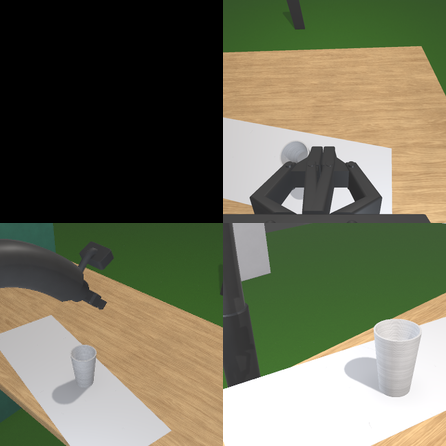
Check which of the point at [326, 80] and the cup seen at [294, 152] is farther from the camera.
the point at [326, 80]
Which is farther away in this picture, the point at [313, 80] or the point at [275, 134]?
the point at [313, 80]
How far back from the lens is the point at [432, 186]?
36.7 centimeters
How far does the cup seen at [294, 152] sit from the point at [275, 134]?
12.2 centimeters
